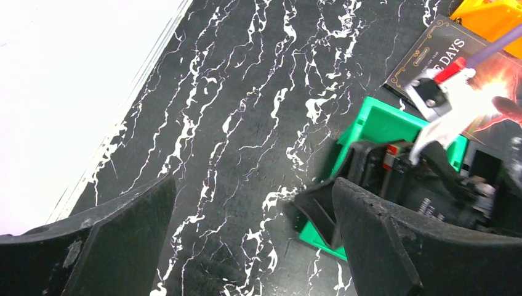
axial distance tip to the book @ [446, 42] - 30.2 cm.
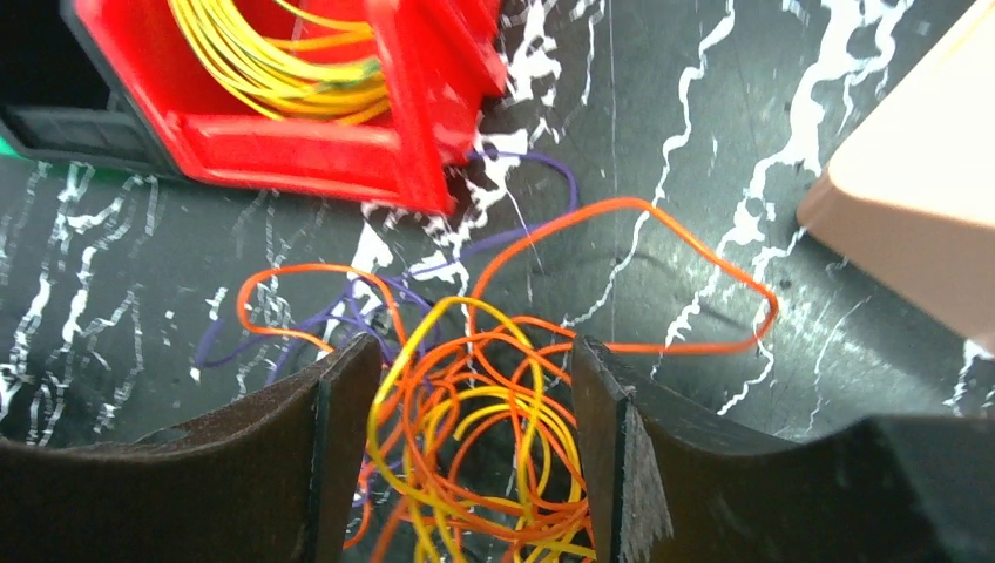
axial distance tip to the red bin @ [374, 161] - 5.4 cm.
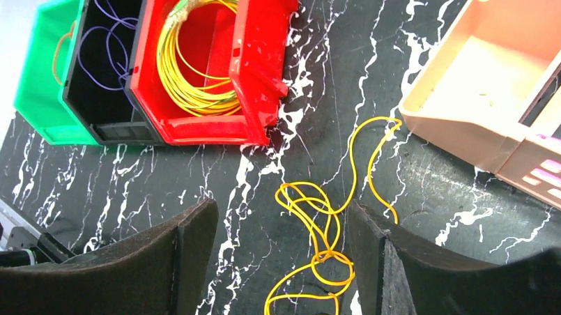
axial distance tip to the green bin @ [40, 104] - 24.1 cm.
